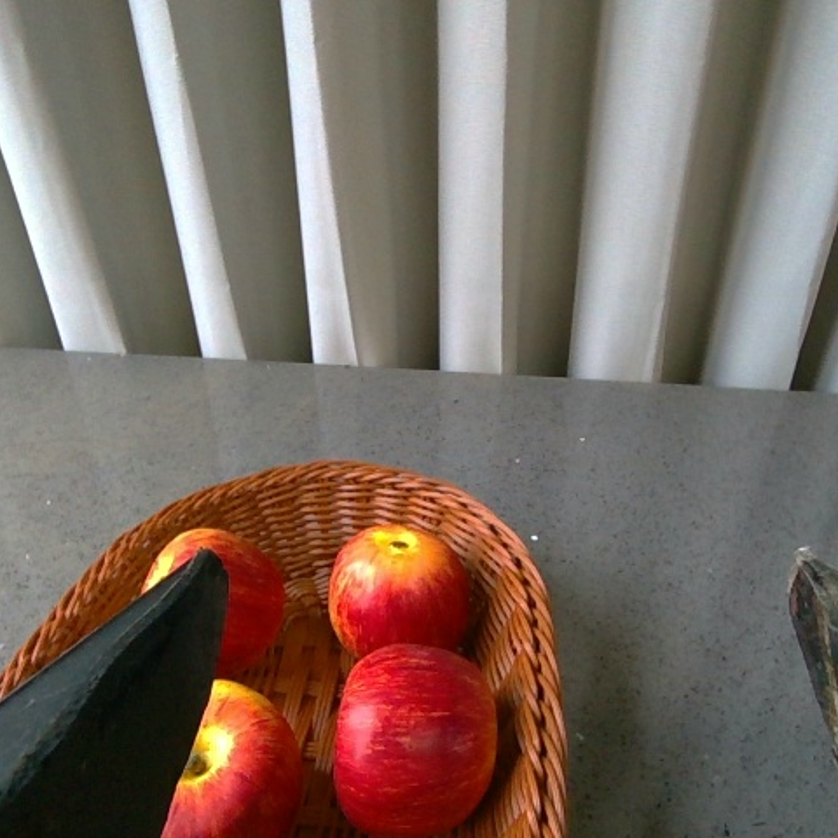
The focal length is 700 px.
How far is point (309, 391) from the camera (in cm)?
67.3
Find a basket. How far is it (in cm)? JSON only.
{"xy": [297, 510], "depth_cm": 42.9}
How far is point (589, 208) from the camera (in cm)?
62.4
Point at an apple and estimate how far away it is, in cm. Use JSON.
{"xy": [418, 716], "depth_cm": 25.6}
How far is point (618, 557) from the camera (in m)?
0.467
